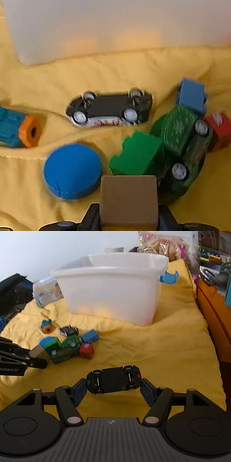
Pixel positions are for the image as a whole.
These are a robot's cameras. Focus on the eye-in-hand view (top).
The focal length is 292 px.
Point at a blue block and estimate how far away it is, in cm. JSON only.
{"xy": [192, 95], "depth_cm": 22.0}
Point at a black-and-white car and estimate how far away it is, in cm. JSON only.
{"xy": [111, 110], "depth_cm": 21.2}
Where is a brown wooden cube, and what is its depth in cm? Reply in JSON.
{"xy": [129, 198], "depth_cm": 13.3}
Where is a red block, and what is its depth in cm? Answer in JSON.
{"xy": [222, 130], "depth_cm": 20.2}
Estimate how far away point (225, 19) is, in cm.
26.6
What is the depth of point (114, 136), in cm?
21.3
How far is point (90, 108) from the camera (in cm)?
21.9
